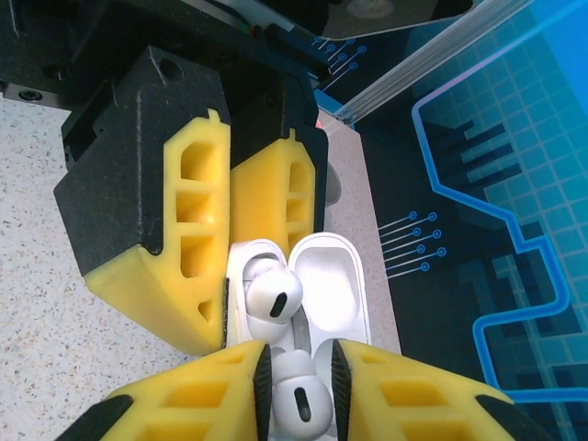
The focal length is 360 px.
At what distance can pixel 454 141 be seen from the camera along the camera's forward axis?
2.347ft

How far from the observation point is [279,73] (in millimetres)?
119

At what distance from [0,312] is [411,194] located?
2.260ft

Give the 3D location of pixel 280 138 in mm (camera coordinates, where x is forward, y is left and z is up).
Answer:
(117, 5, 28)

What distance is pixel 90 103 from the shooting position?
103 millimetres

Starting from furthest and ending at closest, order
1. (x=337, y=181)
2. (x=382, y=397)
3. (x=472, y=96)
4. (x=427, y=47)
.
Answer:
(x=427, y=47) > (x=472, y=96) > (x=337, y=181) > (x=382, y=397)

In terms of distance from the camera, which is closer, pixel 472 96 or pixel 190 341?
pixel 190 341

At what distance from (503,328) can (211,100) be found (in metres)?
0.64

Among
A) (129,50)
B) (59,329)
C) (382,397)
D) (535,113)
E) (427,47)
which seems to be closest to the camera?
(382,397)

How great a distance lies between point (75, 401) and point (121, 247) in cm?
32.2

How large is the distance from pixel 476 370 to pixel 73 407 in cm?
57.5

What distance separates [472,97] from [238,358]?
78.0 centimetres

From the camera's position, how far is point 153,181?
80 mm

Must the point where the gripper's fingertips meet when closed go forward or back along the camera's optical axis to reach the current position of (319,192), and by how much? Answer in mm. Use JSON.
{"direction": "forward", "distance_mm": 35}

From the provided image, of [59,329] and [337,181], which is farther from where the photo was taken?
[337,181]

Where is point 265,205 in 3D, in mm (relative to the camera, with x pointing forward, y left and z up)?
(118, 10, 6)

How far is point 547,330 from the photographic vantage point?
0.54 m

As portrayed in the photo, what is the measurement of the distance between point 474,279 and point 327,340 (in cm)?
60.6

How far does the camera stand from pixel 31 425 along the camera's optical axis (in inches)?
11.58

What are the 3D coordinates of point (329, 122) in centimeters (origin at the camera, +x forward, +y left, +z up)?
(81.8, -7.7, 23.1)

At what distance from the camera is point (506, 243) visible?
60.5 centimetres

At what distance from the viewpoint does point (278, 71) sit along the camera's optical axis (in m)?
0.12

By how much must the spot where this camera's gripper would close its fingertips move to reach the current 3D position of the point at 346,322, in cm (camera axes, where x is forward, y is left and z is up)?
(2.0, -1.5, 0.4)

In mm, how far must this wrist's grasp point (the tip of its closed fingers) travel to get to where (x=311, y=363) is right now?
3

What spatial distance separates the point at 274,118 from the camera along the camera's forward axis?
0.12 meters

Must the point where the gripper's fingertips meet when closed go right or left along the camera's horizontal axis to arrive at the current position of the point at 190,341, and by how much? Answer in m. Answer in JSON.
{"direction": "left", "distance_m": 0.029}
